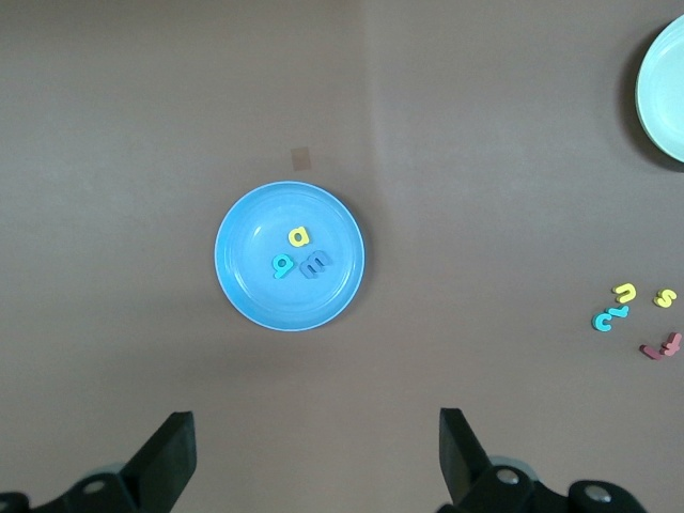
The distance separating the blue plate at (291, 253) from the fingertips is 41 cm.
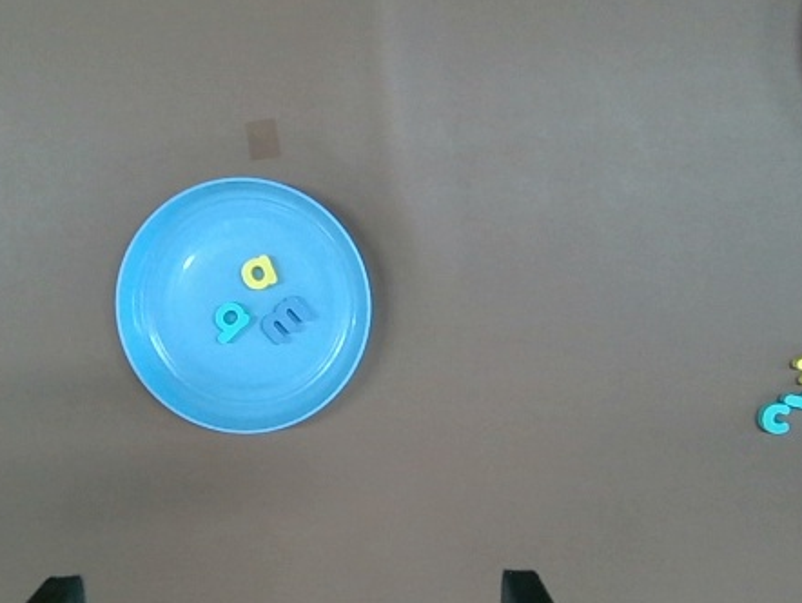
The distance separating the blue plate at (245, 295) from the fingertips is 41 cm.
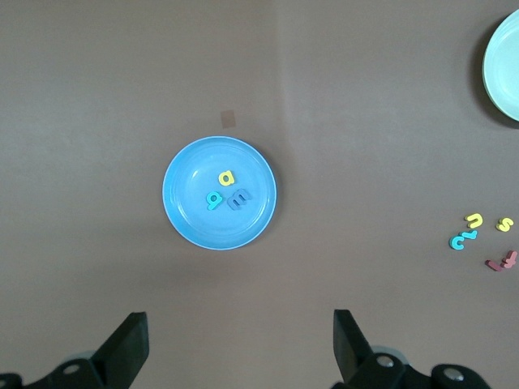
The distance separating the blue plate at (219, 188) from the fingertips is 41 cm.
